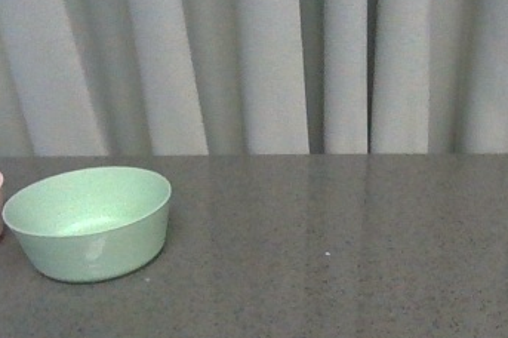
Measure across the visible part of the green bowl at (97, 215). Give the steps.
True size: about 9.9 cm
Opposite edges: (17, 237), (167, 212)
Size in pixels = sqrt((167 - 17)^2 + (237 - 212)^2) = 152 px
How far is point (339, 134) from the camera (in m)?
0.63
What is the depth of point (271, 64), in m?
0.58
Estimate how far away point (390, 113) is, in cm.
61.3
